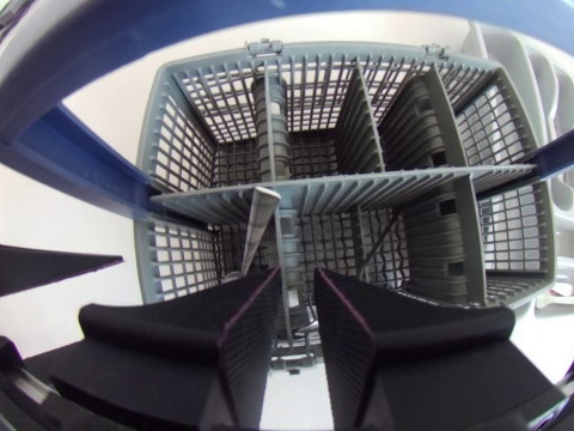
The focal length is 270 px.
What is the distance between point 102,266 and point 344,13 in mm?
346

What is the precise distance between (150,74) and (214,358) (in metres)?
0.314

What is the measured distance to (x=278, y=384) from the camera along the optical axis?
205 millimetres

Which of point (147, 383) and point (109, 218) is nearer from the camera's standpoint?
point (147, 383)

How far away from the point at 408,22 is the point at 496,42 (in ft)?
0.415

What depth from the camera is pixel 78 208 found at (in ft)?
0.756

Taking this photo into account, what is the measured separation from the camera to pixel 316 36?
0.254m

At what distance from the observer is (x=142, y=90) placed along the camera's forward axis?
24.8cm

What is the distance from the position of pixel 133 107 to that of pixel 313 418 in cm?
36.1

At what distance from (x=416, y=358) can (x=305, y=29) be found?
32.0 cm

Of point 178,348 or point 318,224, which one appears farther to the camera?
point 318,224

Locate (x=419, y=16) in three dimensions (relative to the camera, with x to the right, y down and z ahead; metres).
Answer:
(0.176, -0.268, 0.262)

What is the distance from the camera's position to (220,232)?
21.6 cm

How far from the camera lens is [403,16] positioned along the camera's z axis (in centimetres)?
26.1

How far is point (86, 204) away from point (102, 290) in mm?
91

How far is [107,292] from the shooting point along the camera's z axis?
21.8 centimetres

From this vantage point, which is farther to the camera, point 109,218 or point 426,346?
point 109,218

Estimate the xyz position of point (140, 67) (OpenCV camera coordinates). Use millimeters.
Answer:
(-177, -171, 254)

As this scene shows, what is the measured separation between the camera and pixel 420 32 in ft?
0.841

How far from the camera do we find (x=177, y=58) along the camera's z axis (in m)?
0.254

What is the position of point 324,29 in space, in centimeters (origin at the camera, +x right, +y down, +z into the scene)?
(4.1, -21.2, 25.6)
